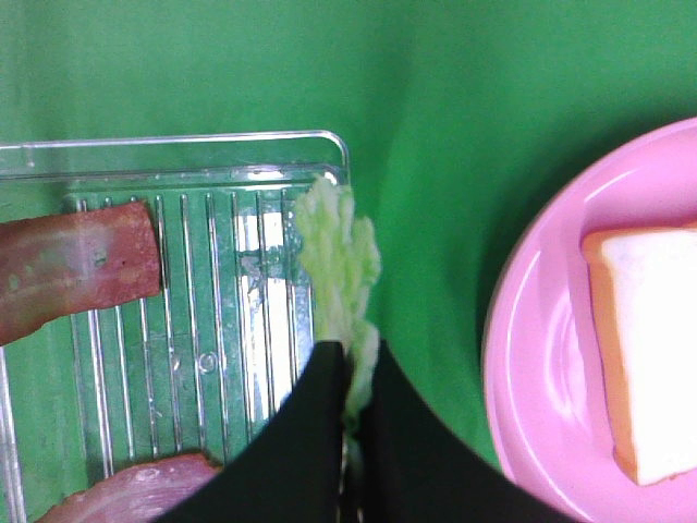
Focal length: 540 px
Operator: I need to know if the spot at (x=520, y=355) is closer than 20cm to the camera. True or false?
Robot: false
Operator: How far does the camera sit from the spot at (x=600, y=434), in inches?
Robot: 10in
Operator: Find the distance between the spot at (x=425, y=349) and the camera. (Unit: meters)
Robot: 0.25m
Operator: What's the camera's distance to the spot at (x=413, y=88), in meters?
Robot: 0.23m
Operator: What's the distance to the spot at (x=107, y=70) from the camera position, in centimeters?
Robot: 23cm
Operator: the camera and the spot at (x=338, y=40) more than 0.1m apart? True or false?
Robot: true
